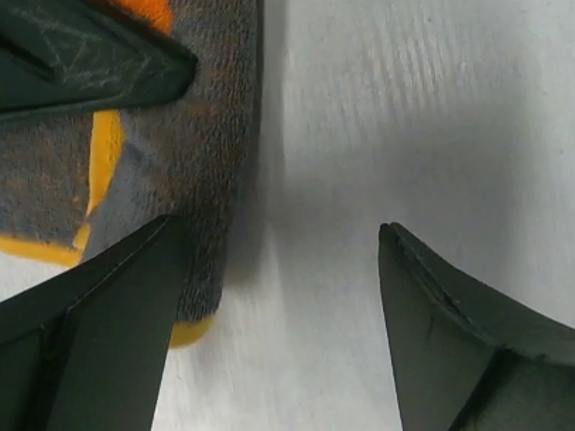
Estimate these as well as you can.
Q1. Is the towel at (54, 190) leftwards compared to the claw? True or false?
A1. true

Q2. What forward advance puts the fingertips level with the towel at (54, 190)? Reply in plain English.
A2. Measured along the approach axis, the fingertips are short of the towel at (54, 190) by 1.7 inches.

